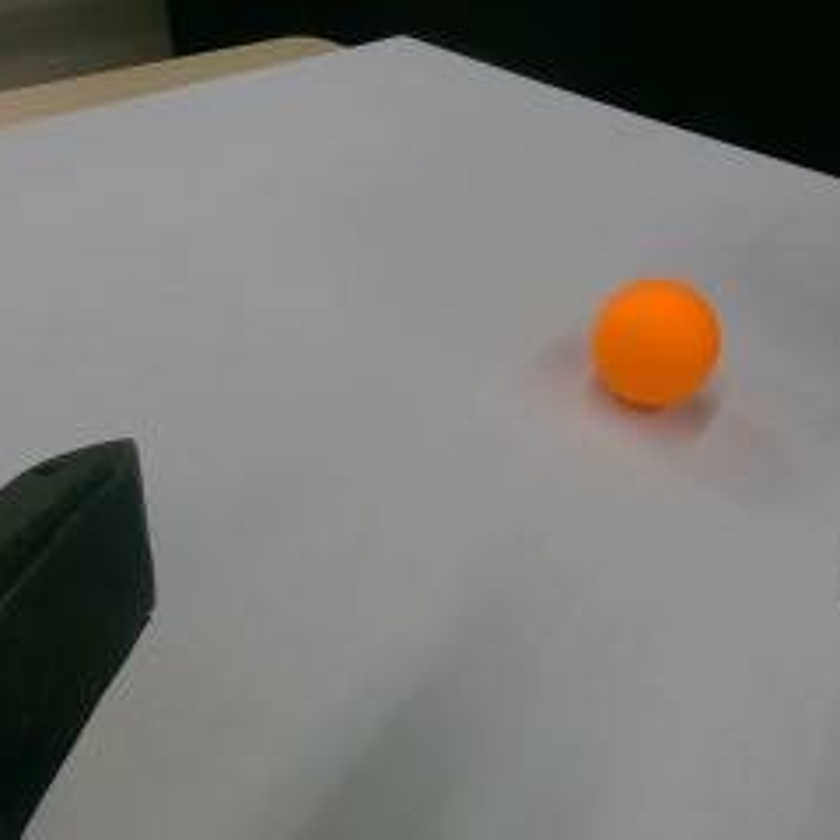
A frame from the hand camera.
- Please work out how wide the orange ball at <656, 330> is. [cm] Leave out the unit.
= 3.8
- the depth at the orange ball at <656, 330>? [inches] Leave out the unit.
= 9.0
